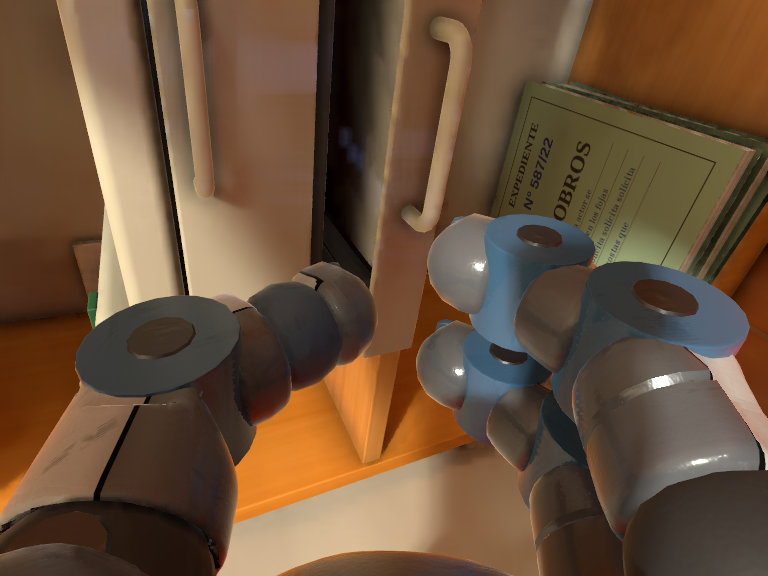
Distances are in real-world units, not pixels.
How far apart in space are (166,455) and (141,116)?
0.19 m

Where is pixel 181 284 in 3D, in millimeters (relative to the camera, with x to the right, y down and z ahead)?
(-118, -2, 262)

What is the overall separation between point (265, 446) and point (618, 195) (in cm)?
49.3

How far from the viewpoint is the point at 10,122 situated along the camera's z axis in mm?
443

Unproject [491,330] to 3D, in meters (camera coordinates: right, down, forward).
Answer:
(0.022, 0.009, 0.093)

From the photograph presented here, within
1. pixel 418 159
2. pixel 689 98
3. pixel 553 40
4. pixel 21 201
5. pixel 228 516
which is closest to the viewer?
pixel 228 516

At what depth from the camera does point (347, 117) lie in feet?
0.99

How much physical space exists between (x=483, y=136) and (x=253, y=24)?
1.797ft

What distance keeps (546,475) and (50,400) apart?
536mm

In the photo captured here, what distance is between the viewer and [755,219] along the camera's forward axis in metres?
0.50

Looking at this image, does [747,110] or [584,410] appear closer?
[584,410]

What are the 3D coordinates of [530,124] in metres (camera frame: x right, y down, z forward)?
(0.213, -0.238, 0.656)

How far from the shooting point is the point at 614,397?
6.0 centimetres

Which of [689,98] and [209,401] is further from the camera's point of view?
[689,98]

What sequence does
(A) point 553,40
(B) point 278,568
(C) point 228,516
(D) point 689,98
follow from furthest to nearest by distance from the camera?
(A) point 553,40 > (D) point 689,98 > (B) point 278,568 > (C) point 228,516

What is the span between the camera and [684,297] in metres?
0.07

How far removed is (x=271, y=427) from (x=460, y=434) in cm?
20.1

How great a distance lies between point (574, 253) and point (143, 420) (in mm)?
76

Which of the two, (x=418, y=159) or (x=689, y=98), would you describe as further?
(x=689, y=98)

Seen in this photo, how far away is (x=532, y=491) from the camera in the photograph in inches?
3.44

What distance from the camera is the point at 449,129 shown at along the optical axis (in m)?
0.18

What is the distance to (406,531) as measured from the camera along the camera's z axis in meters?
0.47

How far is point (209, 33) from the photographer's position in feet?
0.63
